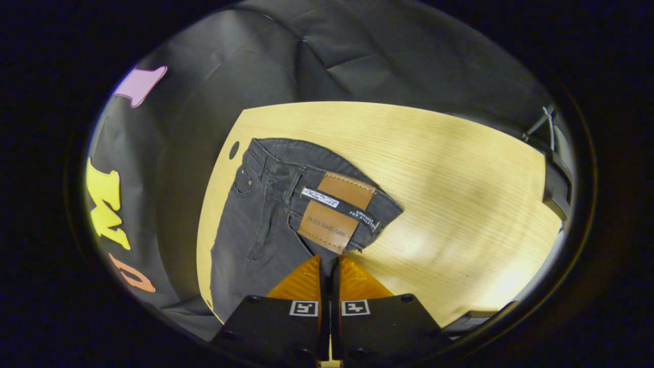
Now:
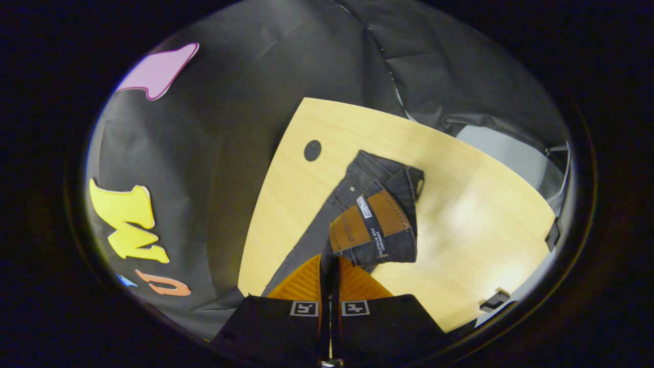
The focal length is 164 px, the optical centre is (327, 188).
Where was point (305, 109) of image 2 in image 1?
[245, 118]
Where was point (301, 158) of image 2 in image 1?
[228, 159]
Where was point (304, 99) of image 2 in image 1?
[243, 111]
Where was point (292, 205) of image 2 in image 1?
[218, 201]
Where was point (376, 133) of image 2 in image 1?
[272, 123]
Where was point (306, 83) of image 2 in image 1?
[243, 97]
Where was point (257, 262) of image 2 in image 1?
[202, 265]
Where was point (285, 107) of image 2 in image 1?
[225, 118]
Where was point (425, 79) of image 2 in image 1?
[369, 84]
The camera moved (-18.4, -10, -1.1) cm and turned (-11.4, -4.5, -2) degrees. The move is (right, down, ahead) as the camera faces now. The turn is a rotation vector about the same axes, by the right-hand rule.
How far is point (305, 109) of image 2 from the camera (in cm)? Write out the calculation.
Same point in image 1: (245, 118)
Lens distortion: too large to triangulate
Depth by eye ~ 42.7 cm
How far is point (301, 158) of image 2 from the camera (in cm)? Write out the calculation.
Same point in image 1: (228, 159)
Lens distortion: too large to triangulate
Depth by eye ~ 41.6 cm
